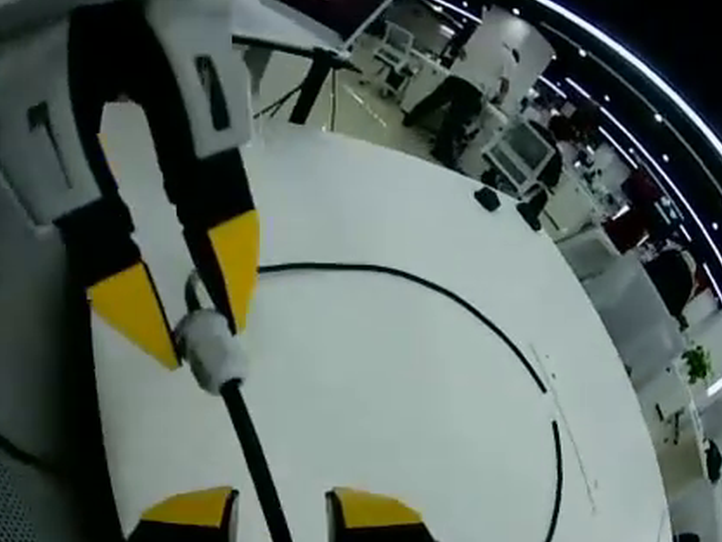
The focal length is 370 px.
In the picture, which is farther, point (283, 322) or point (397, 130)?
point (397, 130)

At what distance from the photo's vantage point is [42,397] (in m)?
0.150

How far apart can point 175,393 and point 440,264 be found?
39.6cm

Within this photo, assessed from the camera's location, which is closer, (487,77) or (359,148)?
(359,148)

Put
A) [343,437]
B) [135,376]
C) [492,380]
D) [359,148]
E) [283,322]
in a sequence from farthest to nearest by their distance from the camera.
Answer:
[359,148]
[492,380]
[283,322]
[343,437]
[135,376]

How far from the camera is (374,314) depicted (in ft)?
1.218

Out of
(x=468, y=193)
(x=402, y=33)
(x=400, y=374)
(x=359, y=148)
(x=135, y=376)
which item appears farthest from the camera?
(x=402, y=33)

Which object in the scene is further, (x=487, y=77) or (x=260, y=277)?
(x=487, y=77)

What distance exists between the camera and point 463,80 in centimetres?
328.7

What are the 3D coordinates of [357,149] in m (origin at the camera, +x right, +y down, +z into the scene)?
(0.000, -0.218, 0.634)

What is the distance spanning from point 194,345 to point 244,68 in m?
0.096

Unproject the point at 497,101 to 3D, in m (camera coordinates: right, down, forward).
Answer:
(1.526, -1.844, 3.459)

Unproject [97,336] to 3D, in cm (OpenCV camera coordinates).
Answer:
(-18.1, 4.0, 20.3)

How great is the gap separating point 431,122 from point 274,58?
8.108 feet

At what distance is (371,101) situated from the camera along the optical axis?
3.912m

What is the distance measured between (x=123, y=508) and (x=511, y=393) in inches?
17.04

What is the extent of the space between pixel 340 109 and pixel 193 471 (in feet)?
11.064

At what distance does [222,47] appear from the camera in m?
0.097

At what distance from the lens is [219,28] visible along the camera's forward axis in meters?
0.094

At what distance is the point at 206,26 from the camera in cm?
9.1

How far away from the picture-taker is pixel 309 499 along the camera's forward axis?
8.40 inches

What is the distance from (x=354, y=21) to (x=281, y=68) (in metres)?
1.608

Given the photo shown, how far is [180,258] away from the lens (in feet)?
0.939
